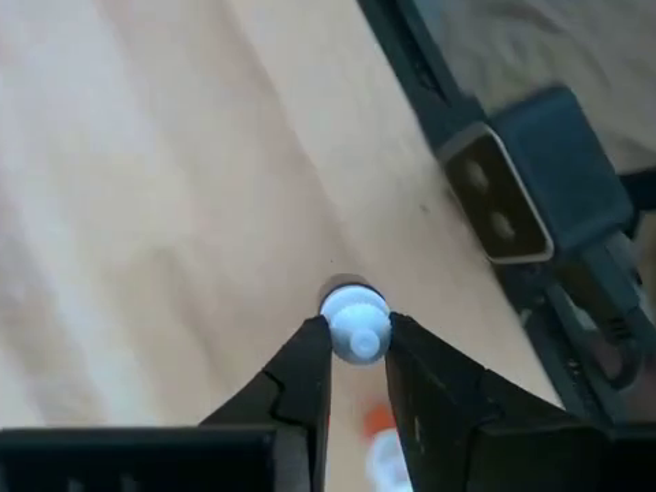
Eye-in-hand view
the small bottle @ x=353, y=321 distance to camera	0.10 meters.
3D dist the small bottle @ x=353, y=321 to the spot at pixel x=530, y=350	0.10 meters.
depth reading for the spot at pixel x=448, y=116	0.17 meters.
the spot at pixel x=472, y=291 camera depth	0.17 meters.
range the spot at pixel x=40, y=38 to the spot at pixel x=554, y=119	0.19 meters.
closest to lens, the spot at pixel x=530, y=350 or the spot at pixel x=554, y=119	The spot at pixel x=554, y=119.
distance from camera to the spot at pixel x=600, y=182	0.12 meters.
